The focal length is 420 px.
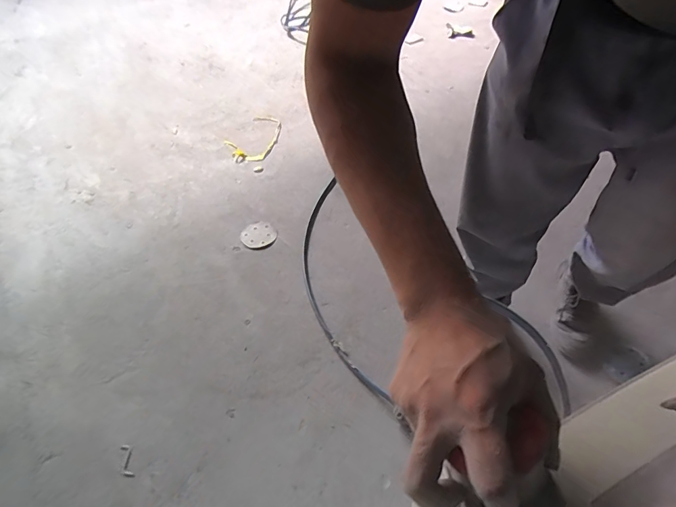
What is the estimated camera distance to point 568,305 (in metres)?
0.983

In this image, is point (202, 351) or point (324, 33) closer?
point (324, 33)

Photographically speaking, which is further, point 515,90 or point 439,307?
point 515,90

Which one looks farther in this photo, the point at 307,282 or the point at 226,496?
the point at 307,282

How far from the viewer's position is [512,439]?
0.806 feet

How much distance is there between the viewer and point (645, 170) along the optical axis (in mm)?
511

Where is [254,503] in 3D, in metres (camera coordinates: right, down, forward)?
(-0.173, 0.516, 0.867)

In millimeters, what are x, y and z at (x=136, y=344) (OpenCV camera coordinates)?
(-539, 243, 1122)

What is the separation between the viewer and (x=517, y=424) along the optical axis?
25.3 centimetres

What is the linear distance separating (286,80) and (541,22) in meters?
1.665

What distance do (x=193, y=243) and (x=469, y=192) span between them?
0.947 m

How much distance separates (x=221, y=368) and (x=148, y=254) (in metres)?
0.493

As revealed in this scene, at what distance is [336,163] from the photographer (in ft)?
1.179

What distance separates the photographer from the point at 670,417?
0.325m

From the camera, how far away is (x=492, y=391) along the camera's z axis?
0.829 ft

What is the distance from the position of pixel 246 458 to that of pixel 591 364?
2.686 ft

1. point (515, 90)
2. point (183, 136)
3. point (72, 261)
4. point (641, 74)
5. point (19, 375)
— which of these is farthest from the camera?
point (183, 136)

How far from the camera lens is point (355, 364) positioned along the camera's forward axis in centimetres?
103.5

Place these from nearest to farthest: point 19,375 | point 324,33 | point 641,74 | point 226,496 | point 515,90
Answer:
1. point 324,33
2. point 641,74
3. point 515,90
4. point 226,496
5. point 19,375

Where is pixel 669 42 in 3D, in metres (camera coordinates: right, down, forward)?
(0.345, -0.220, 0.437)

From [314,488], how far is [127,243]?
0.938 m

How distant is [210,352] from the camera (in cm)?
109.2

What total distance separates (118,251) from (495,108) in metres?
1.185
